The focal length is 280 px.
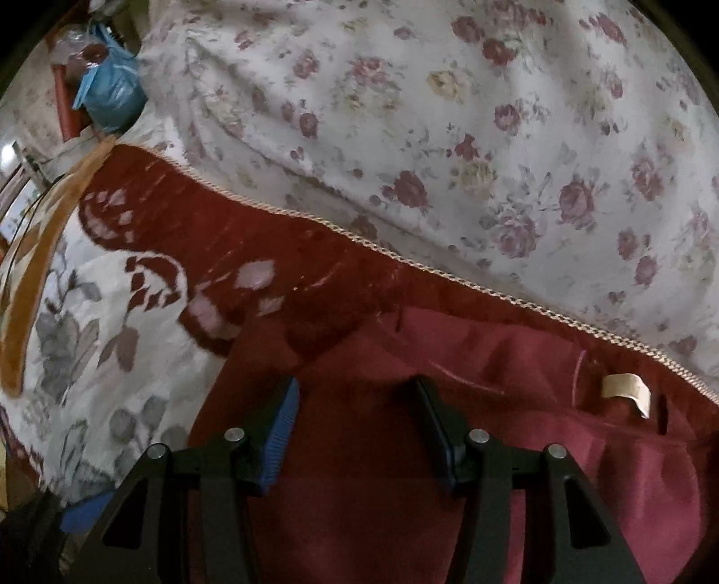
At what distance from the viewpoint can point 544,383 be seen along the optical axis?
0.372 feet

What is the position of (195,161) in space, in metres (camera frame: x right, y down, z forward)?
(-0.199, -0.186, 0.267)

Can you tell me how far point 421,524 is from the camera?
0.068 meters

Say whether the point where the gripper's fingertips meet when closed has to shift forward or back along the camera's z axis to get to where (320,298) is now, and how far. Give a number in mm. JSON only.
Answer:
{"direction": "forward", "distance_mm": 53}

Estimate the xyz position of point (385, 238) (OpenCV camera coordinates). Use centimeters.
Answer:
(2.3, -5.5, 20.7)

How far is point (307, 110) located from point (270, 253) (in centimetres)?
12.0

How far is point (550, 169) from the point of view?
0.115 metres

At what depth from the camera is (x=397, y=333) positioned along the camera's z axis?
0.134 meters

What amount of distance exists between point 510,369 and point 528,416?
31 mm

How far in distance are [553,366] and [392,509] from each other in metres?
0.113

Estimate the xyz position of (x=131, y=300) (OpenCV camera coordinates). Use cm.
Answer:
(-23.3, -1.0, 21.9)

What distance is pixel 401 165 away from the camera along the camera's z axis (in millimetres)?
165

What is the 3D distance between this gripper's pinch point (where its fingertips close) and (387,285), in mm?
82

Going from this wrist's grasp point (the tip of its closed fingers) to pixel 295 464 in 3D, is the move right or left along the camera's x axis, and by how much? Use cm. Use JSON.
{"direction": "left", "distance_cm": 2.3}

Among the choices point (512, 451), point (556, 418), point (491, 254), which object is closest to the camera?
point (512, 451)

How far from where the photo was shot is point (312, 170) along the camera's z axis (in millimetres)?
200

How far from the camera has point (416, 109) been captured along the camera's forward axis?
14.0 centimetres

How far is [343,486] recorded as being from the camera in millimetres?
82

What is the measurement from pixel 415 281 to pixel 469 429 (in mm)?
126

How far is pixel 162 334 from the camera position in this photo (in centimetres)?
17.2

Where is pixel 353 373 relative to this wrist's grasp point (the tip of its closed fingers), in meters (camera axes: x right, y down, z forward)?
(-0.002, -0.009, -0.014)

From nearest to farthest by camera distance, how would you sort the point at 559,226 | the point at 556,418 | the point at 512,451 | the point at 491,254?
1. the point at 512,451
2. the point at 556,418
3. the point at 559,226
4. the point at 491,254

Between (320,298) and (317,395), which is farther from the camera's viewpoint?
(320,298)

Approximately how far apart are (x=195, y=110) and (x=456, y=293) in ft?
1.160

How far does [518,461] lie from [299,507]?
2.89 inches

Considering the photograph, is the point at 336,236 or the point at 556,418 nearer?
the point at 556,418

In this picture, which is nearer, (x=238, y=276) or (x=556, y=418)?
(x=556, y=418)
